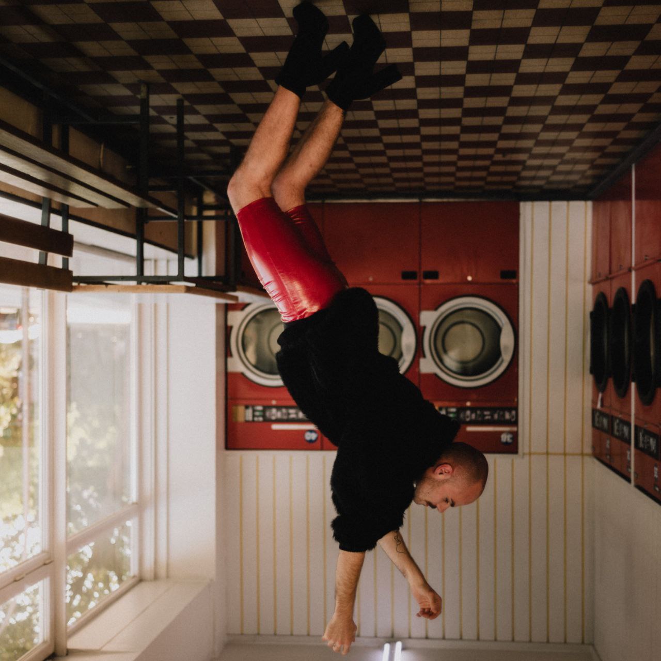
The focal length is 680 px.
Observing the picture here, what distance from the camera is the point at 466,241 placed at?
4.86 m

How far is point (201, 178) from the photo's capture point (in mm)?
4273

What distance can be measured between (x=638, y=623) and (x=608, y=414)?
123 centimetres

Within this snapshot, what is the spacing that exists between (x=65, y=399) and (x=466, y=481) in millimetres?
2587

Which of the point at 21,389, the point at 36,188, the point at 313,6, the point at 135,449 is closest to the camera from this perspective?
the point at 313,6

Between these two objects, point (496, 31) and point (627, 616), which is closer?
point (496, 31)

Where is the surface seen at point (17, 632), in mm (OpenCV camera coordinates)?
(-1498, 1446, 3275)

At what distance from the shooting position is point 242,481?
503 centimetres

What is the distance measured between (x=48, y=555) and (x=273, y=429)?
1843 millimetres

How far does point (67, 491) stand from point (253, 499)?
1.57 meters

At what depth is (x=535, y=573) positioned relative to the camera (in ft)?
15.8

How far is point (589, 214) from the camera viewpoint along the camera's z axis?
481cm

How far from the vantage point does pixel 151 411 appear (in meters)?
4.82

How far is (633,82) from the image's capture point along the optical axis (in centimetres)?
279

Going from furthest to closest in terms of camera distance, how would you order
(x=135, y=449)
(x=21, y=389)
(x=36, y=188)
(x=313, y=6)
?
(x=135, y=449) > (x=21, y=389) > (x=36, y=188) > (x=313, y=6)

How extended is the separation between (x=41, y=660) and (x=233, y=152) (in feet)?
9.16

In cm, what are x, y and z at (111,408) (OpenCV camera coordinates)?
(-141, 50, 442)

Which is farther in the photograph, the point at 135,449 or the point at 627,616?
the point at 135,449

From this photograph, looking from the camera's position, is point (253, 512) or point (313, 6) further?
point (253, 512)

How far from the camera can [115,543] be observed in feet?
14.5

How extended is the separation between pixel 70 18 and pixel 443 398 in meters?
3.44

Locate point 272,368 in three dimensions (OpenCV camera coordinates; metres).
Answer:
(-0.42, 0.28, 4.97)

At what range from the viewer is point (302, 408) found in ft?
5.96
